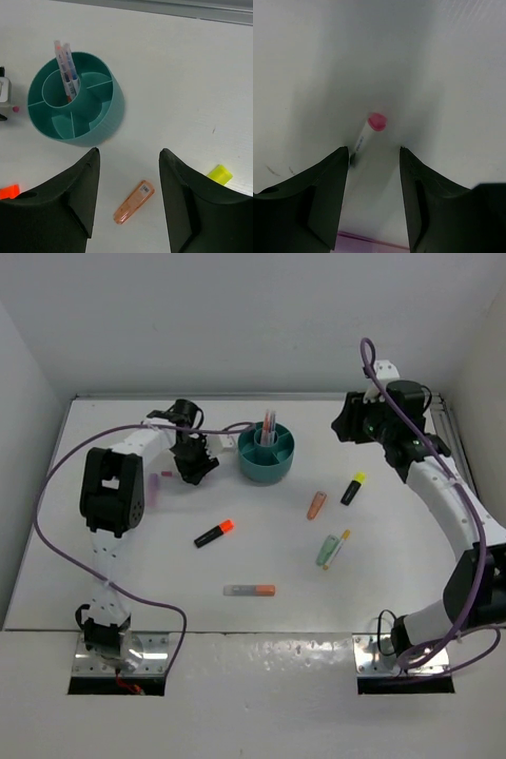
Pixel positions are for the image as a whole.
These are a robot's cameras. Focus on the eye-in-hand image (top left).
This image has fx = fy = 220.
Give your best guess for how wide the stubby orange marker located at (133, 202) is.
Answer:
2.7 cm
How long is the stubby orange marker located at (133, 202) physically?
Answer:
8.6 cm
the depth at the stubby orange marker located at (133, 202)?
Answer:
36.5 cm
